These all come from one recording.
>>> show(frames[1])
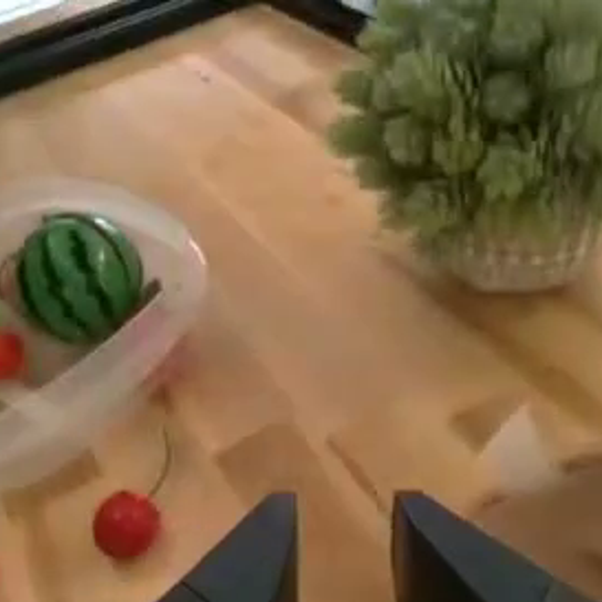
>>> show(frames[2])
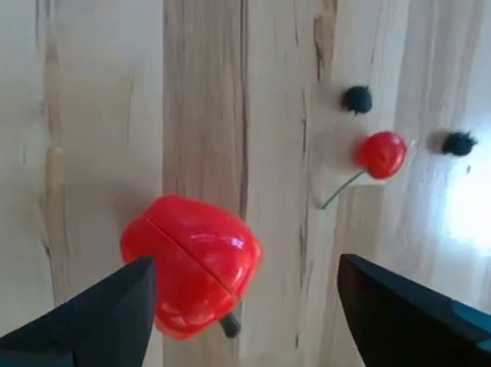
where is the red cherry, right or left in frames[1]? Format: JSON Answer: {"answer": "left"}
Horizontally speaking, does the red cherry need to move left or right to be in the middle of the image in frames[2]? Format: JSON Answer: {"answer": "left"}
